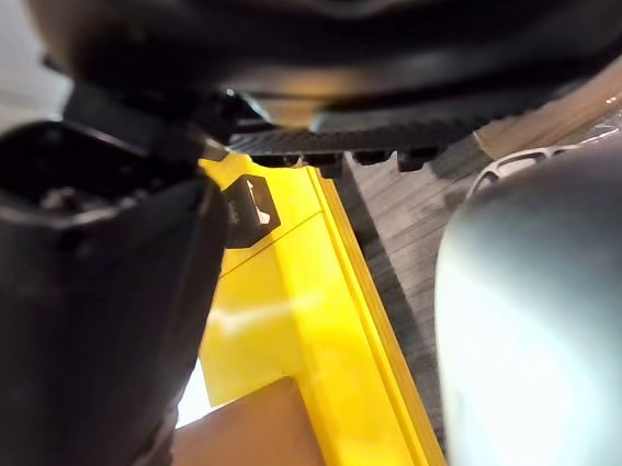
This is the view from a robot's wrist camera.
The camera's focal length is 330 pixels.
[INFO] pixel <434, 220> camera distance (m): 0.659
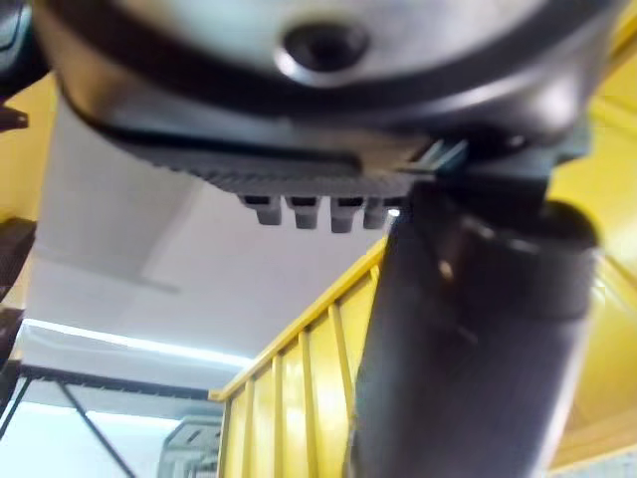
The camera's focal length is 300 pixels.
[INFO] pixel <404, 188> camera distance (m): 0.062
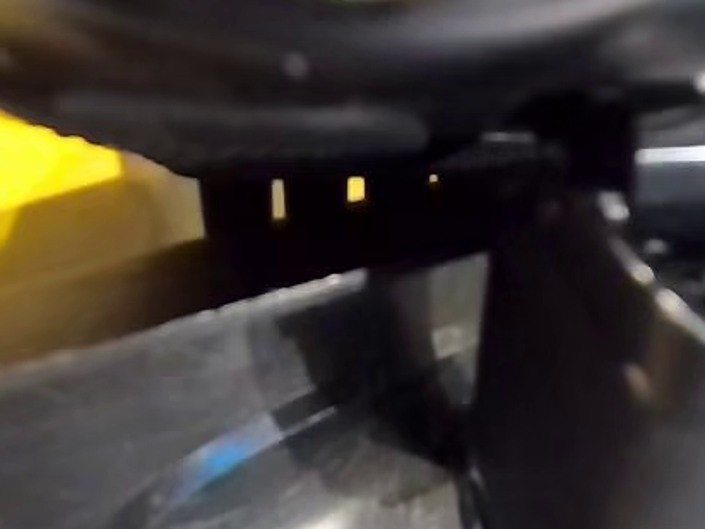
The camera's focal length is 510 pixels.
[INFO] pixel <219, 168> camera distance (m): 0.074
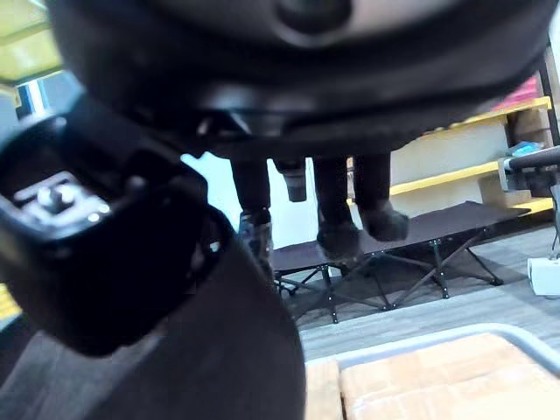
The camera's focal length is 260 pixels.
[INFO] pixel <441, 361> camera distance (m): 0.337
